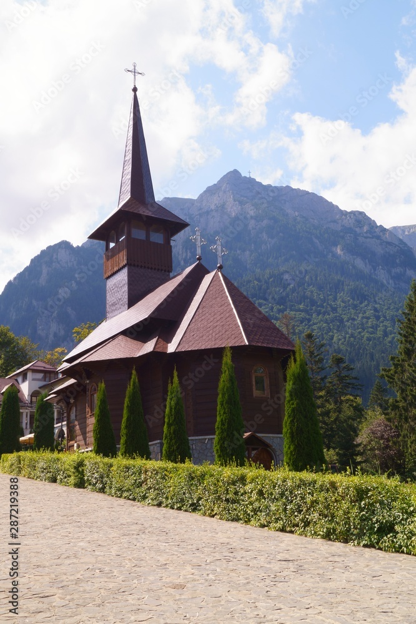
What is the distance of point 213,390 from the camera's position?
22.6m

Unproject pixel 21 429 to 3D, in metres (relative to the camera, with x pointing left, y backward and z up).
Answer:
(10.36, -31.73, -6.51)

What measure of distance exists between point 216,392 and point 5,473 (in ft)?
34.6

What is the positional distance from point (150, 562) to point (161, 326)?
17.7m

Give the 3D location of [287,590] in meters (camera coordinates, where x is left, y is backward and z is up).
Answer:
(-0.97, -6.93, -3.38)

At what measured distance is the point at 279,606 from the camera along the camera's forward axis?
6.30m

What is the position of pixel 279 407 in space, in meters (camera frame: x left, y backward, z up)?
(-2.87, -22.95, -3.83)

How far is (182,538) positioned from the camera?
10.5m

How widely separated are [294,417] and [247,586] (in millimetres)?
8558

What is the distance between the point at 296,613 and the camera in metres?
6.06

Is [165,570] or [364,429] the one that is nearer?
[165,570]

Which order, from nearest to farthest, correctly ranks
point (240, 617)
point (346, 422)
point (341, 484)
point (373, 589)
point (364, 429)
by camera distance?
1. point (240, 617)
2. point (373, 589)
3. point (341, 484)
4. point (346, 422)
5. point (364, 429)

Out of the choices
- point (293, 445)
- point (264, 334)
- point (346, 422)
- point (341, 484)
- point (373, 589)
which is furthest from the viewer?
point (346, 422)

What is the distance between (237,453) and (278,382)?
24.7 feet

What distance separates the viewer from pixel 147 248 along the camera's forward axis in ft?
103

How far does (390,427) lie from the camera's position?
44375 millimetres

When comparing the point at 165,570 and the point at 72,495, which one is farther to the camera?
the point at 72,495

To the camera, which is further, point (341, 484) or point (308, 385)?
point (308, 385)

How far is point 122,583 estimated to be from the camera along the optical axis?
7027 millimetres

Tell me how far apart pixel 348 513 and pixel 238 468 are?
372cm

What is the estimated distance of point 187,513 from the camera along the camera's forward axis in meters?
13.8

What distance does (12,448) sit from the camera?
98.7ft

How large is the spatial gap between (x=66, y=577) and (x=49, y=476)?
14196 millimetres
